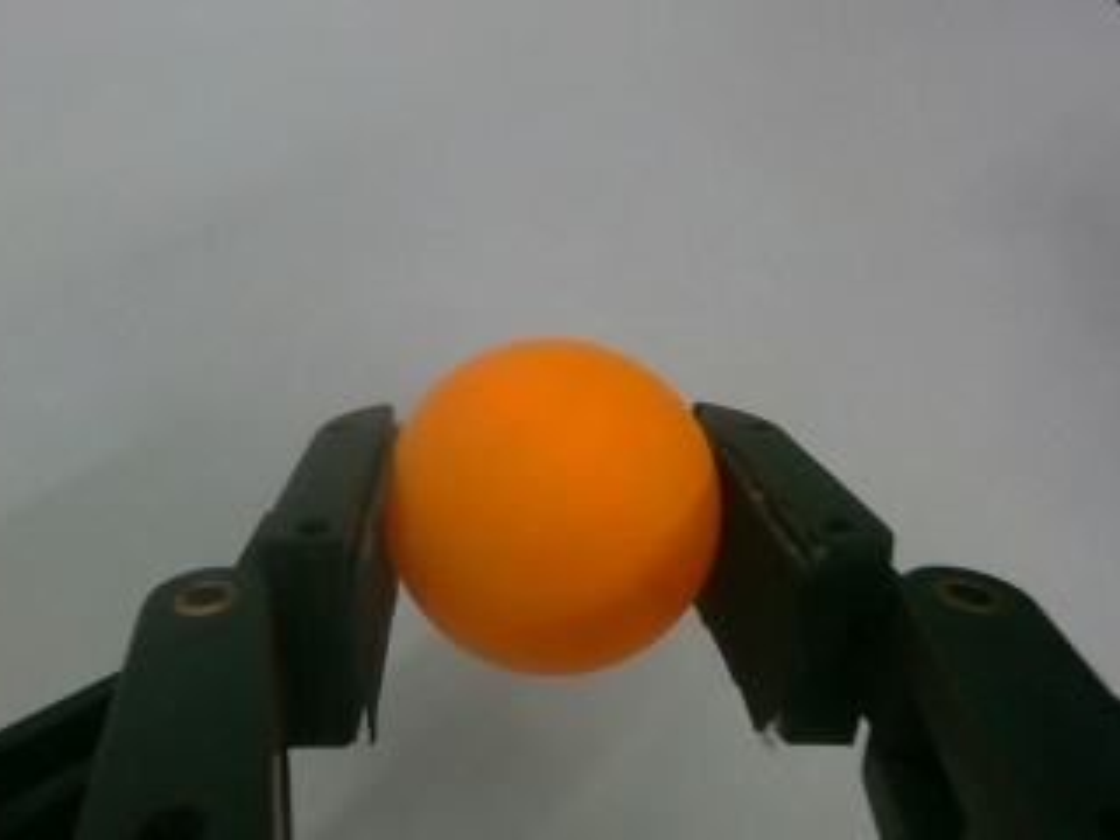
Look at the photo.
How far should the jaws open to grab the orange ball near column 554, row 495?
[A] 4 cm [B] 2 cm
[A] 4 cm
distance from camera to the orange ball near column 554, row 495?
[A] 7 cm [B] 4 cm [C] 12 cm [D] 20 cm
[A] 7 cm
